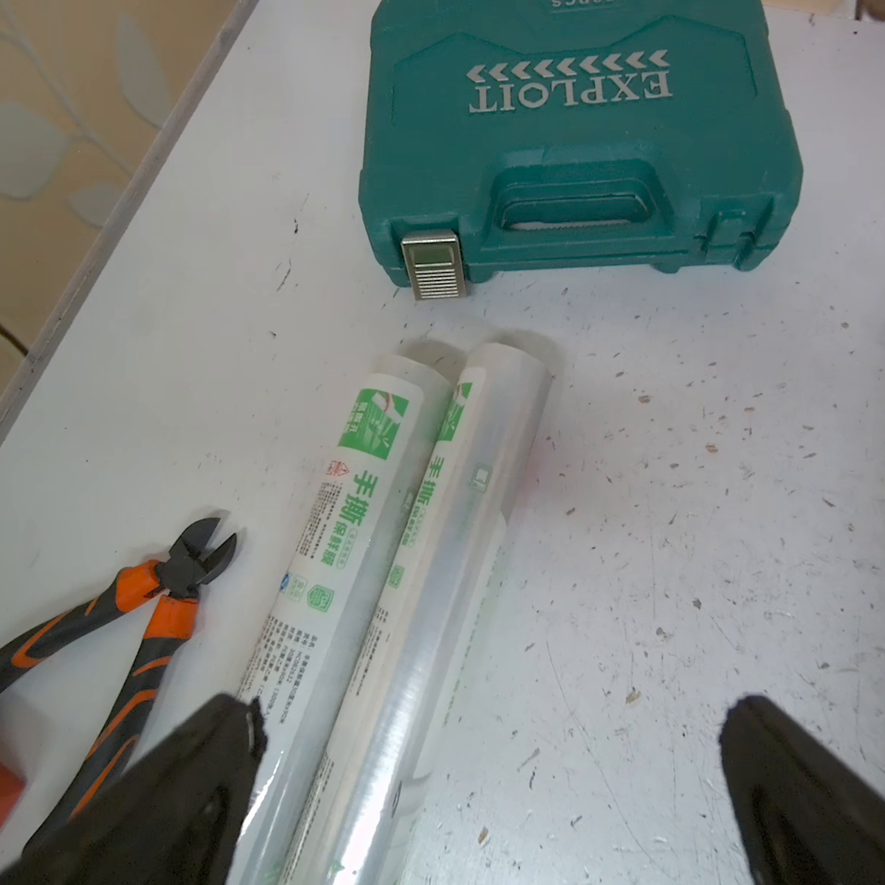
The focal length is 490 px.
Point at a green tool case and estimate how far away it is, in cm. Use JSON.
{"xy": [577, 133], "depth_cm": 27.7}
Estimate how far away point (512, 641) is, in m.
0.256
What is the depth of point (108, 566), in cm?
27.8
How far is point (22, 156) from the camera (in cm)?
33.7
